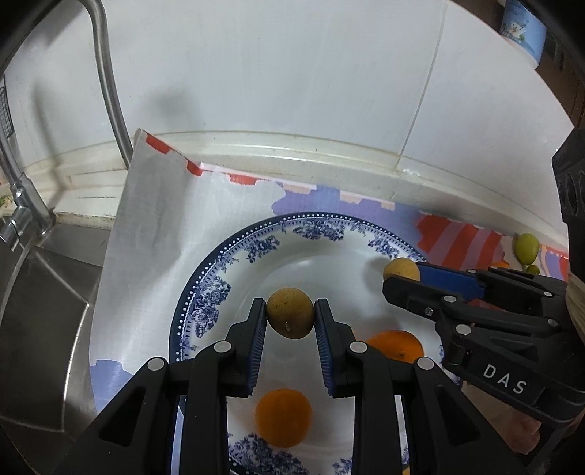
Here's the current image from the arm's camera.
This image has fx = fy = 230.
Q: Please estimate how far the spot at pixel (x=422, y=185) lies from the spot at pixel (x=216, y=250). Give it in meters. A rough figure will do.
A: About 0.21 m
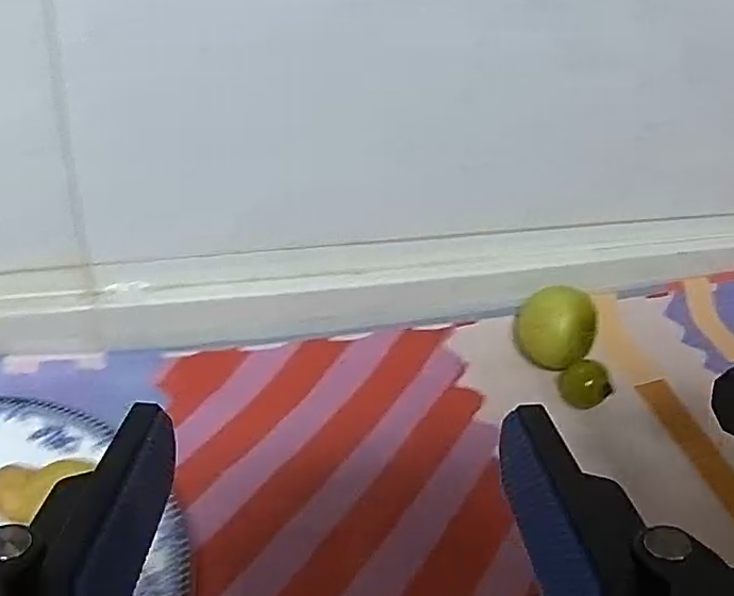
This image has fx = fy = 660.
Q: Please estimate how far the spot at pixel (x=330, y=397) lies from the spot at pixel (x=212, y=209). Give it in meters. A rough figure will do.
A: About 0.12 m
